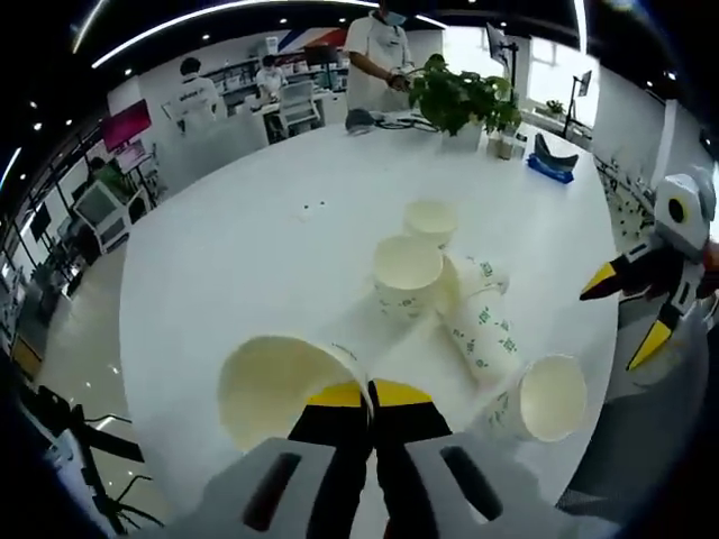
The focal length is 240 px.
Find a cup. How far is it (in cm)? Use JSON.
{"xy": [408, 266], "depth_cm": 22.6}
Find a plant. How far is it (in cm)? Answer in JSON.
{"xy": [453, 100], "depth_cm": 52.9}
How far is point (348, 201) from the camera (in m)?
0.461
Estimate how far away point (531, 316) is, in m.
0.259
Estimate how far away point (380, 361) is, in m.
0.244
